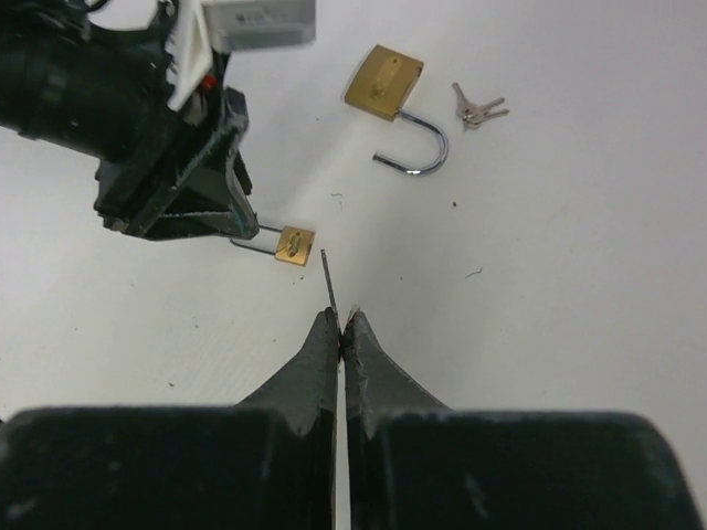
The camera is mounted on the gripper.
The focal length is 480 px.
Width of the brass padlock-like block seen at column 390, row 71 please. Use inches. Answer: It measures about 2.1 inches.
